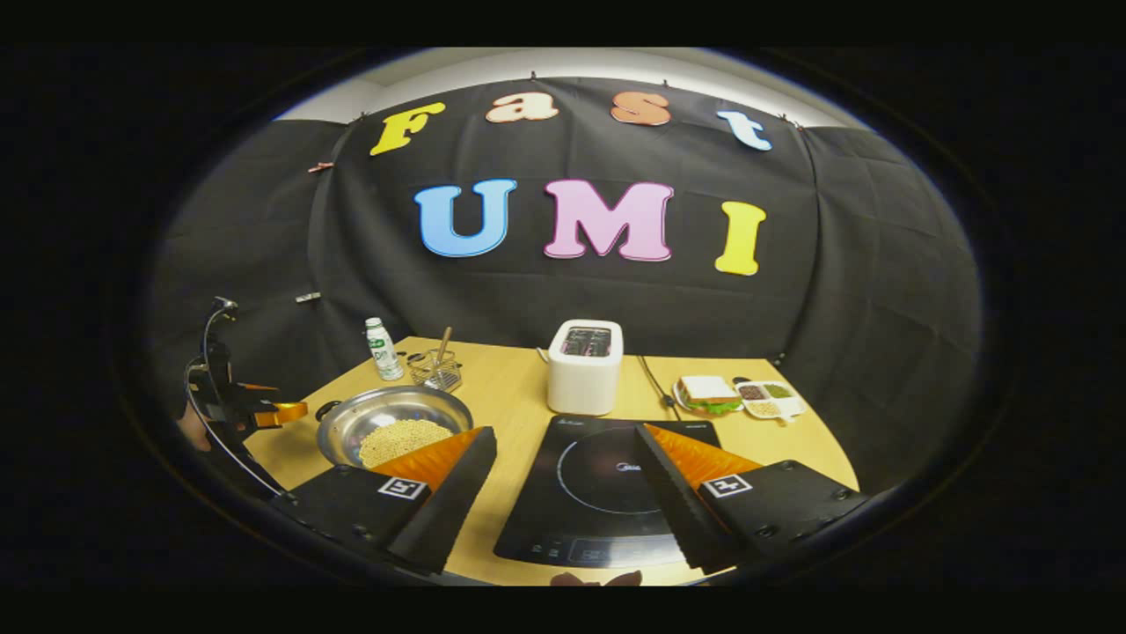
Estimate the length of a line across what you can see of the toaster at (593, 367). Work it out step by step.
True span ≈ 11.2 cm
Edge pixels: (549, 364), (619, 369)
Apparent span = sqrt((619 - 549)^2 + (369 - 364)^2) = 70 px
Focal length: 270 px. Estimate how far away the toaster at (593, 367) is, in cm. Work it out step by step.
Depth = focal length * true span / apparent span = 270 * 11.2 / 70 = 43.2 cm
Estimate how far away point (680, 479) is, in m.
0.081
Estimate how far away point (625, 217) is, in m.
0.644
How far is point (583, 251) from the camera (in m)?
0.713
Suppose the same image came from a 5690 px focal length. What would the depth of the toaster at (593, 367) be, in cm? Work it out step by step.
Depth = focal length * true span / apparent span = 5690 * 11.2 / 70 = 910.4 cm
